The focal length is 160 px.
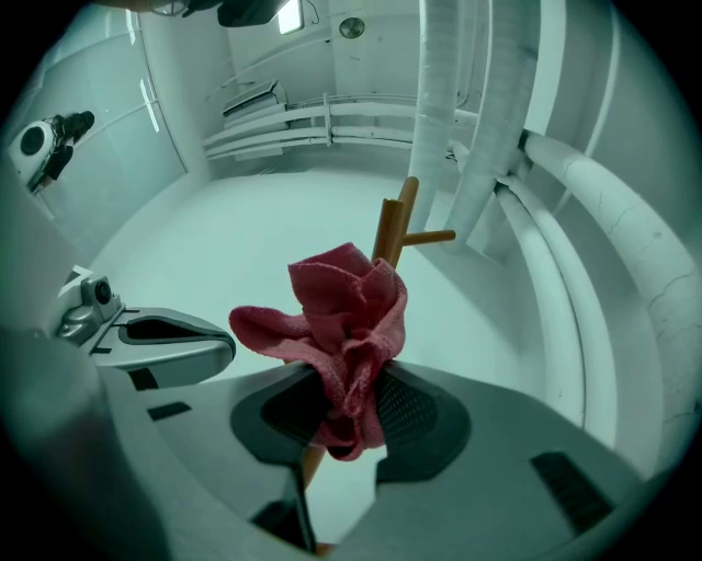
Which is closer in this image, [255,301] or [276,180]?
[255,301]

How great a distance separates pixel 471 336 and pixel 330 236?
0.670 meters

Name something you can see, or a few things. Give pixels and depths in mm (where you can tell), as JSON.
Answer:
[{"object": "pole", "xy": [393, 226]}, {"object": "red cloth", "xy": [341, 334], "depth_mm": 94}]

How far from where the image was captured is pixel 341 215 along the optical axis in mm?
816

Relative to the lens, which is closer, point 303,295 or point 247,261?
point 303,295

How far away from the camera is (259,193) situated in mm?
1075

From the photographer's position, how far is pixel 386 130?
0.844 meters

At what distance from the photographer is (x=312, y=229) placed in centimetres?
76.2

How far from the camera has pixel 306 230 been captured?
29.98 inches

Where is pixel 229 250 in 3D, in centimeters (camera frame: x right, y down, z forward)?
(-62.0, -15.1, 72.2)

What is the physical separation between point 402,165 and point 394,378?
1.416m

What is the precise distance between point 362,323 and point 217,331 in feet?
0.353

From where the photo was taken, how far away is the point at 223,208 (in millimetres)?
1006

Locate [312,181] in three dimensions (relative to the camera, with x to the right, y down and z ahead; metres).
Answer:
(-0.298, -0.737, 1.109)

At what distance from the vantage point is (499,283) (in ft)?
1.801

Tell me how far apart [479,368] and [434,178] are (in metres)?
0.628

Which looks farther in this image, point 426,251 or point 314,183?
point 314,183

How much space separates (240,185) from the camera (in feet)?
4.091
